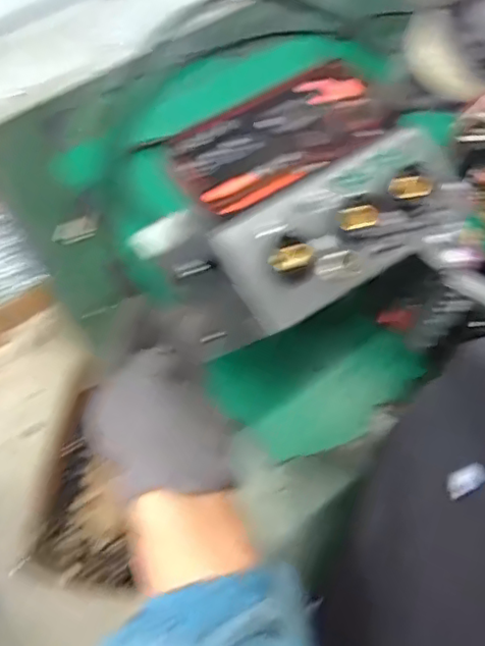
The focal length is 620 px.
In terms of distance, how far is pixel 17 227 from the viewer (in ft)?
2.248

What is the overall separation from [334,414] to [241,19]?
0.503m

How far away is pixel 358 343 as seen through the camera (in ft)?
2.039

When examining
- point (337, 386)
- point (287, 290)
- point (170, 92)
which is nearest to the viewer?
point (287, 290)

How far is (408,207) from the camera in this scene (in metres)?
0.385

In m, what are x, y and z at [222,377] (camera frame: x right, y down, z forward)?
(-0.019, 0.051, 0.609)

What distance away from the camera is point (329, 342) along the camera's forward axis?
622 millimetres

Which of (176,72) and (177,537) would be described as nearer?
(177,537)

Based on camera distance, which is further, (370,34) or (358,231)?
(370,34)

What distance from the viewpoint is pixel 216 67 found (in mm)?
751

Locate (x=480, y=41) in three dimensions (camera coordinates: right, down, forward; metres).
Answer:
(0.081, -0.096, 0.203)

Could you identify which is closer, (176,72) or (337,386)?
(337,386)

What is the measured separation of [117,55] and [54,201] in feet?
0.745

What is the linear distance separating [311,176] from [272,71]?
43.5 cm

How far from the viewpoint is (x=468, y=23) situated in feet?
0.659

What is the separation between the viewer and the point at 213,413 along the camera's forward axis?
359 mm

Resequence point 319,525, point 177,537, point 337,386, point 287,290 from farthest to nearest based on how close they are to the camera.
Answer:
1. point 337,386
2. point 319,525
3. point 287,290
4. point 177,537

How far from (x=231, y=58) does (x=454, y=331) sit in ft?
1.484

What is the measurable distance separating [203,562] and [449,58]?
0.815ft

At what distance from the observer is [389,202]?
0.382m

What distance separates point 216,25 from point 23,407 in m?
0.517

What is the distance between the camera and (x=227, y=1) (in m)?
0.765

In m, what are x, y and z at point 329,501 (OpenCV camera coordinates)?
(0.077, 0.156, 0.569)
